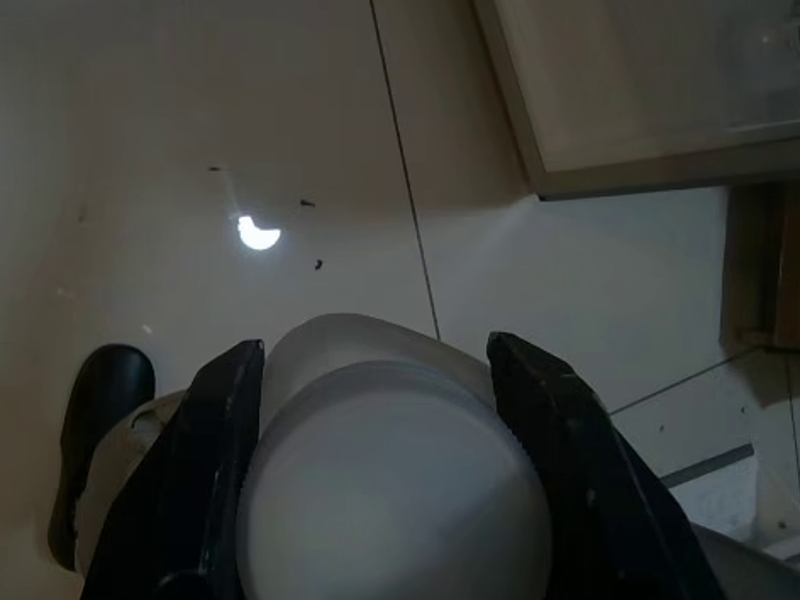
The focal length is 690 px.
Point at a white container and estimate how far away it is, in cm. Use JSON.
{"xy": [390, 529], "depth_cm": 7.4}
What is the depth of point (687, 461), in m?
0.89
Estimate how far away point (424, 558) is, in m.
0.07
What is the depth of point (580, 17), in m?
0.64
